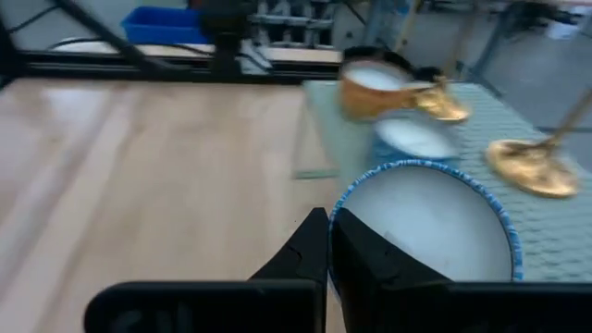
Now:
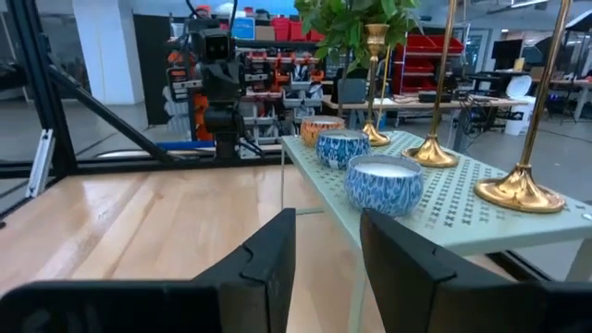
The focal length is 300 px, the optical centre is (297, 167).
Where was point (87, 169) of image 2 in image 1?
[41, 71]
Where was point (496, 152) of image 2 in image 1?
[527, 59]
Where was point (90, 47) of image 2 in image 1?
out of view
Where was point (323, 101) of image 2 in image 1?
out of view
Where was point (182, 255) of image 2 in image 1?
[168, 236]
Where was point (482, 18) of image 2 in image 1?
out of view
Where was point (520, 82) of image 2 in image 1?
out of view
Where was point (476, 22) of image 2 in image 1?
out of view
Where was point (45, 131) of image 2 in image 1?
out of view
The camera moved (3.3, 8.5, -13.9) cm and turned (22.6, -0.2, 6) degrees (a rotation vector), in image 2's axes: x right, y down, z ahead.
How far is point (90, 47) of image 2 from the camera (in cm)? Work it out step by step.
Match in image 1: out of view, so can't triangulate
Depth ≈ 431.3 cm
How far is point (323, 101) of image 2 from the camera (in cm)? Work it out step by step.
Match in image 1: out of view, so can't triangulate
Depth ≈ 243.7 cm
